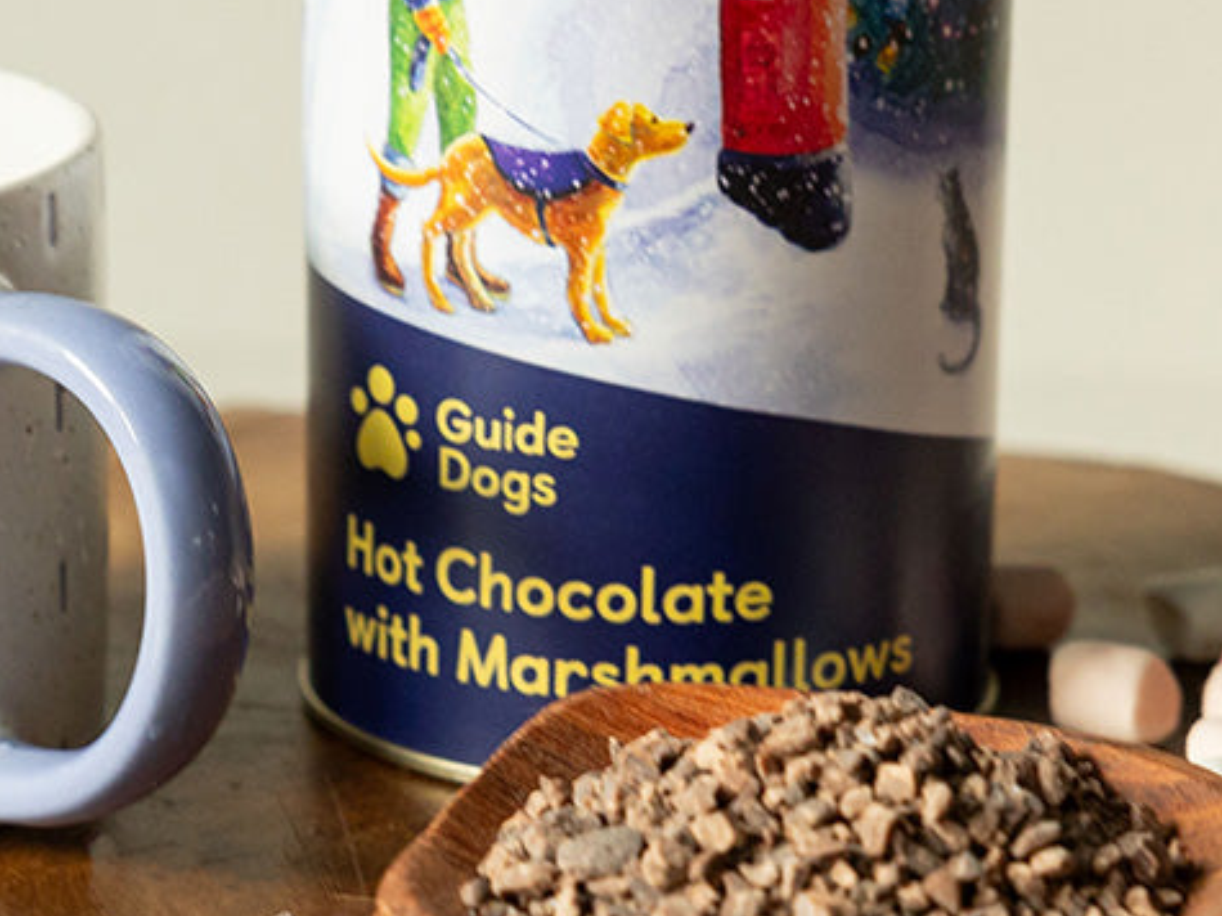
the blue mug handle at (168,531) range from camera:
65.2 cm.
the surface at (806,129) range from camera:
67.2 cm.
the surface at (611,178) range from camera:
67.0 cm.
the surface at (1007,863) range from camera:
61.4 cm.
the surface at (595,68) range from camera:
66.6 cm.
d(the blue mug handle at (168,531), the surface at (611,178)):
7.1 cm.
